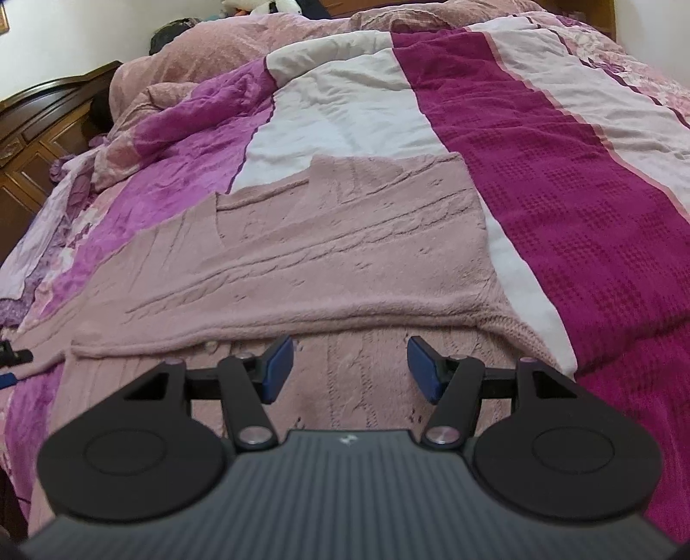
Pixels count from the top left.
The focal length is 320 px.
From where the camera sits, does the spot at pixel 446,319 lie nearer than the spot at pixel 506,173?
yes
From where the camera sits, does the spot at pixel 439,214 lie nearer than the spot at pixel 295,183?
yes
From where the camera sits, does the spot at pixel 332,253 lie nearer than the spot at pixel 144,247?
yes
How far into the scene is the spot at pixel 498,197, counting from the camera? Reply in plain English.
10.2 inches or so.
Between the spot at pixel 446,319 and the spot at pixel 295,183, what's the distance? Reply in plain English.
It comes to 9.6 inches.
